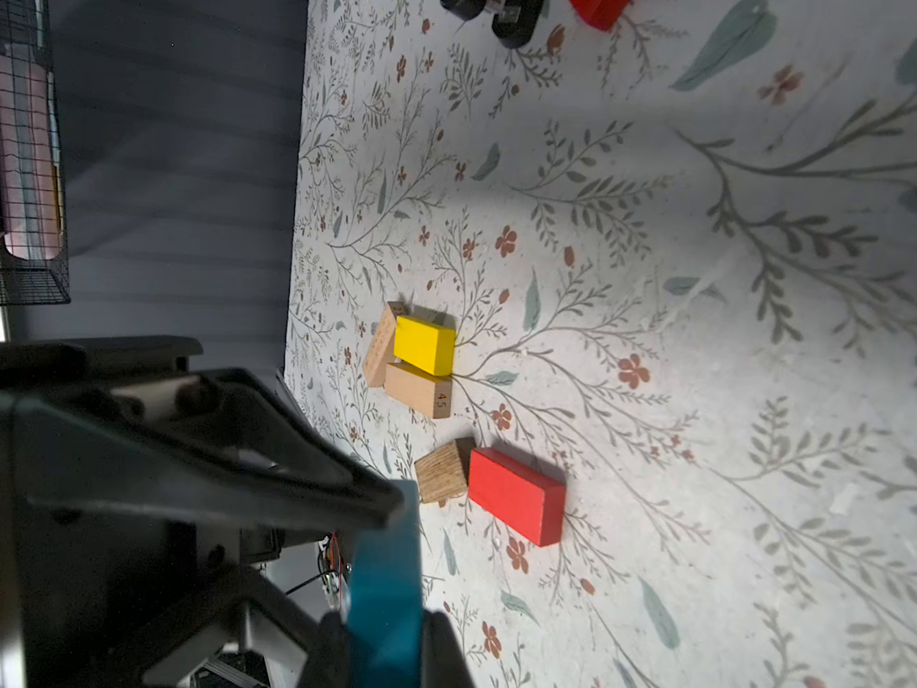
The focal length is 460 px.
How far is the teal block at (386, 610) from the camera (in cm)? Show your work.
Actual size ~ 1.4 cm
Opposite edges: (346, 610), (422, 610)
Apparent size = 422 - 346 = 76 px
Distance = focal length * actual size / apparent size = 460 * 1.4 / 76 = 8.5 cm
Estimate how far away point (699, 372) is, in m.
0.174
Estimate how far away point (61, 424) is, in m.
0.095
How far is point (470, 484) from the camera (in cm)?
28.1
